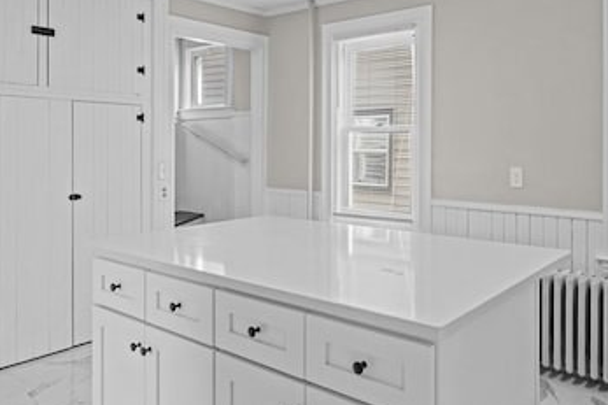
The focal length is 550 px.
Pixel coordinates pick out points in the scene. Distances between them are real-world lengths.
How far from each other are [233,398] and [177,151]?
187 inches

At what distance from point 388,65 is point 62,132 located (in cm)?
220

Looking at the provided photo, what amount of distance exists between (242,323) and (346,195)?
2807 millimetres

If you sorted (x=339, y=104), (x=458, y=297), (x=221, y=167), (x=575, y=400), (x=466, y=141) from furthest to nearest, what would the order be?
(x=221, y=167) > (x=339, y=104) > (x=466, y=141) > (x=575, y=400) > (x=458, y=297)

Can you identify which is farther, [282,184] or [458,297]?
[282,184]

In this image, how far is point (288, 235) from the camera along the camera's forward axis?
232 cm

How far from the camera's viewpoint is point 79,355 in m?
3.81

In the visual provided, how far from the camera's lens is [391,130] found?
13.2 feet

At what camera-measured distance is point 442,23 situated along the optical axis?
3.53 m

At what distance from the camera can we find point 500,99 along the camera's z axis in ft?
10.7

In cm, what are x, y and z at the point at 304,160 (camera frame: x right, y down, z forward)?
(2, -36, 460)

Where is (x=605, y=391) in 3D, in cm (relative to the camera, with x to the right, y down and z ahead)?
(156, 98, 274)

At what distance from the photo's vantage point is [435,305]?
1.32 metres

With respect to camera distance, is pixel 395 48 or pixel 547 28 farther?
pixel 395 48

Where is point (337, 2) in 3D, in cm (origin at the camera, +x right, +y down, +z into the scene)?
(26, -157, 421)

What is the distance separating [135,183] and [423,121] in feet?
6.70

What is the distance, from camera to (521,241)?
127 inches

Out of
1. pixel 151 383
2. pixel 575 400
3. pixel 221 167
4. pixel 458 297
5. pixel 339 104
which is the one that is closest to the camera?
pixel 458 297

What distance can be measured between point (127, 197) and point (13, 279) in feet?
2.64

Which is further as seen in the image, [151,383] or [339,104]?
[339,104]

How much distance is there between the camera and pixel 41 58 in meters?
3.58

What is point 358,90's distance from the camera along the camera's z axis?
4270 millimetres

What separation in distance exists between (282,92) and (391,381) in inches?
145
